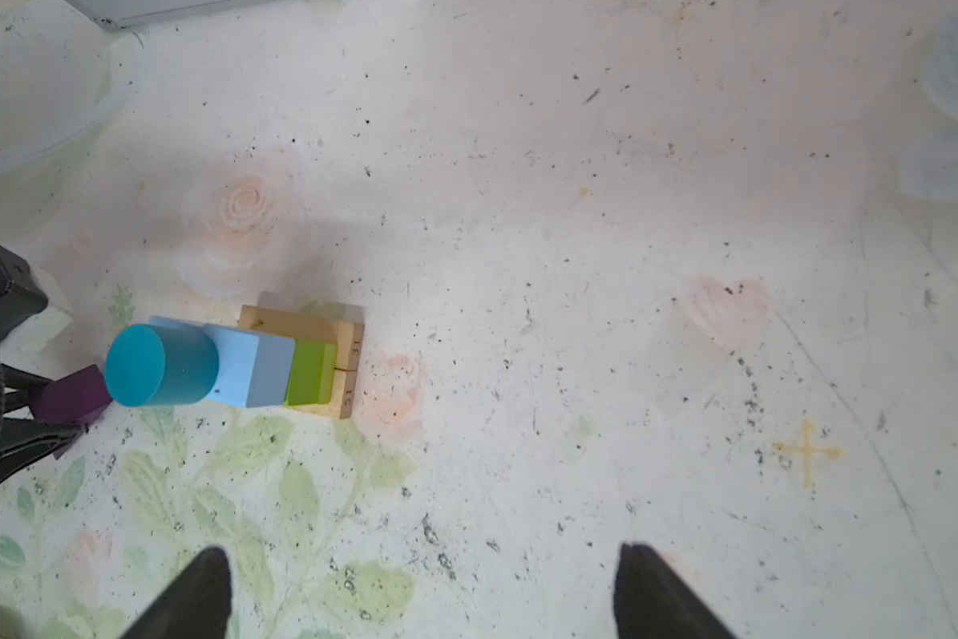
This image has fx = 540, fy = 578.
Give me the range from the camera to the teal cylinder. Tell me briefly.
It's about 20.3 centimeters away.
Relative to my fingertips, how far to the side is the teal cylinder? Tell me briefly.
Estimate: 9.6 centimeters left.
